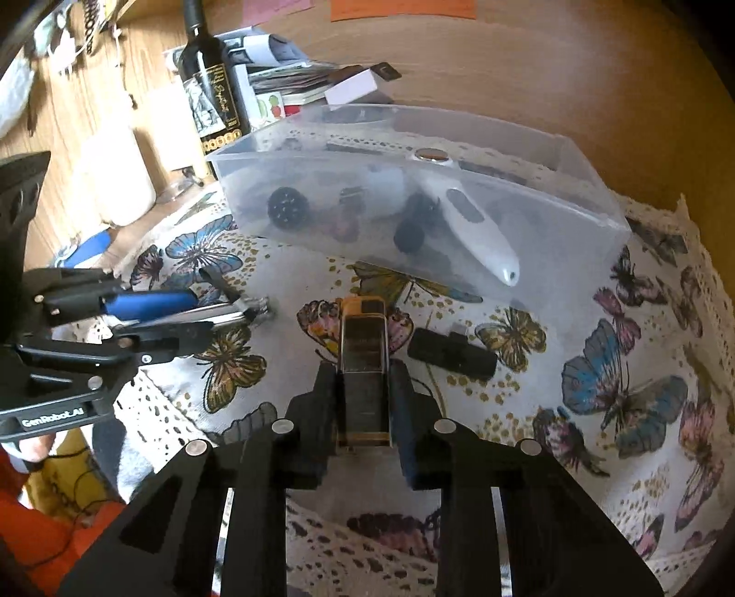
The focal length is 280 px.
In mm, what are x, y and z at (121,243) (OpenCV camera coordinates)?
(-310, -79, 264)

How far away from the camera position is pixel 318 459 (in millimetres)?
68

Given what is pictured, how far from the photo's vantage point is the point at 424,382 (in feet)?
0.40

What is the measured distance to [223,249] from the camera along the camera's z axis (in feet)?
0.67

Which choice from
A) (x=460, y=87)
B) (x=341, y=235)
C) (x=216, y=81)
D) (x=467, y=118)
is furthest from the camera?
(x=460, y=87)

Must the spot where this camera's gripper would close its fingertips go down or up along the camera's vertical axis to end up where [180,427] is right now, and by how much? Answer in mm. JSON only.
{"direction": "down", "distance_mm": 24}

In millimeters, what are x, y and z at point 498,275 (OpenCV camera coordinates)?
(72, -15, 135)

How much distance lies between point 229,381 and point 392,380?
0.08 meters

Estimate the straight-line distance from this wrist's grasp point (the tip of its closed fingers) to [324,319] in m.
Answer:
0.04

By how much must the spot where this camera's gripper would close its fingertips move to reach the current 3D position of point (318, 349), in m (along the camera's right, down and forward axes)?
(-0.022, -0.014, 0.010)

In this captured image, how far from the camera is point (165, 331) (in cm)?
11.1

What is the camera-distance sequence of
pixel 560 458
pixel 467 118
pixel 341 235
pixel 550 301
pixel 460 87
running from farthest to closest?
pixel 460 87
pixel 467 118
pixel 341 235
pixel 550 301
pixel 560 458

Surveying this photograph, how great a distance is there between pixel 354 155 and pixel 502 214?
0.07 meters

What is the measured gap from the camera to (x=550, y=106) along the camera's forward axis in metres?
0.23

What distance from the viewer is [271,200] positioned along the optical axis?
0.556 ft

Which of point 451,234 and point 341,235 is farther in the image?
point 341,235

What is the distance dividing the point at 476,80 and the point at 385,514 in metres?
0.43

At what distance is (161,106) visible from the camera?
271 millimetres

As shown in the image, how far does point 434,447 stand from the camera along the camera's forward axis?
0.236 feet

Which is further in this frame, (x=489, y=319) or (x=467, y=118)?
(x=467, y=118)

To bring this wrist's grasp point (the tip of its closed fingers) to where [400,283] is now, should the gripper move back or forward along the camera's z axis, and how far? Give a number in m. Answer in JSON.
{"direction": "forward", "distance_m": 0.033}

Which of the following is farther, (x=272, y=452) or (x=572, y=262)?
(x=572, y=262)

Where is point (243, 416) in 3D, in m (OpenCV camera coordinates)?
(-0.054, 0.052, 0.116)

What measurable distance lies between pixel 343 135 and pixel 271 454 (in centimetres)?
33.7

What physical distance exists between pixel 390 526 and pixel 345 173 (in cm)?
15.6

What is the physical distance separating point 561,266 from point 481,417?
0.261 feet

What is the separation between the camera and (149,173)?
330 millimetres
